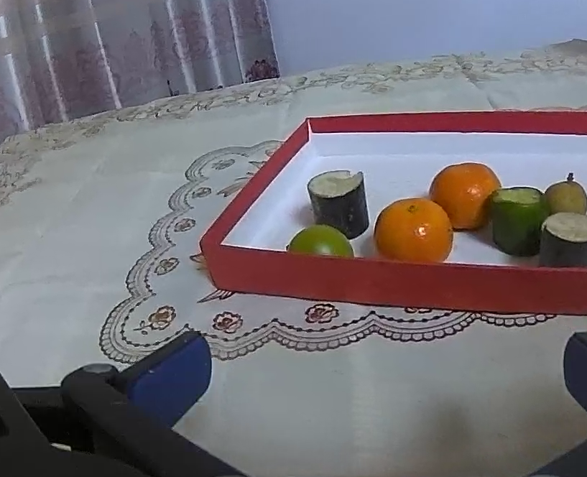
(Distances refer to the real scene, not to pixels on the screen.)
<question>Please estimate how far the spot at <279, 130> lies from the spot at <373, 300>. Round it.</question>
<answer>28 centimeters</answer>
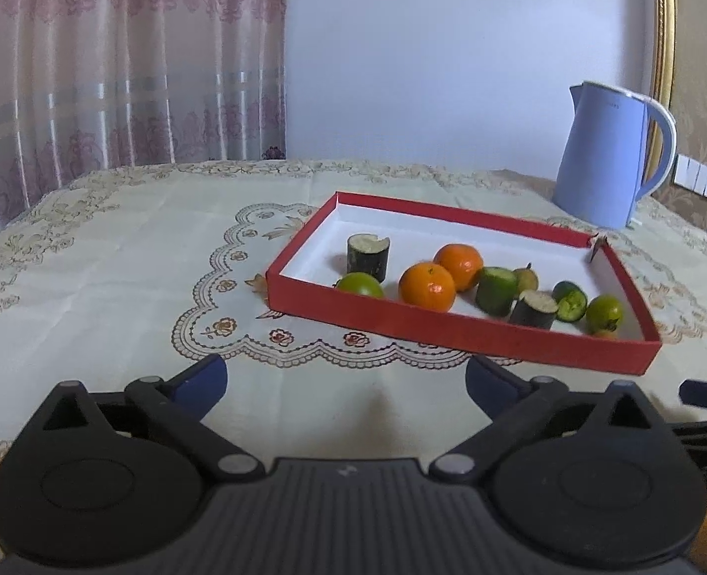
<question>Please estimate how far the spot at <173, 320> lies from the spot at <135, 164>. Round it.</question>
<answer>81 centimeters</answer>
